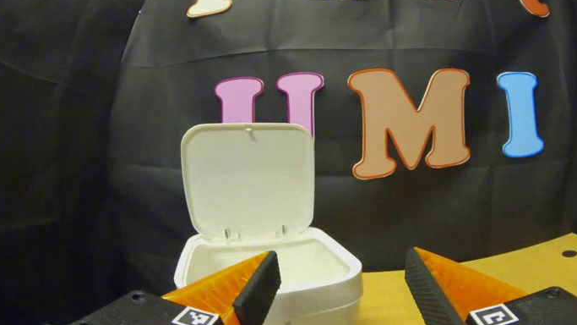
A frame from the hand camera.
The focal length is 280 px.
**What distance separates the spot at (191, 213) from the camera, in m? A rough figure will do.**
0.36 m

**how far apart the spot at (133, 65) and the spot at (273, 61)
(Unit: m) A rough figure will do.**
0.54 m

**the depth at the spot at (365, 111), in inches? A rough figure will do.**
23 in

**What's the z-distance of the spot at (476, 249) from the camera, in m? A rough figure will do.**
0.60 m

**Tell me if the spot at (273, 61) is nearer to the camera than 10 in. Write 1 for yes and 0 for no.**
0

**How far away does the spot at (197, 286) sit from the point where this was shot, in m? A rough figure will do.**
0.11 m

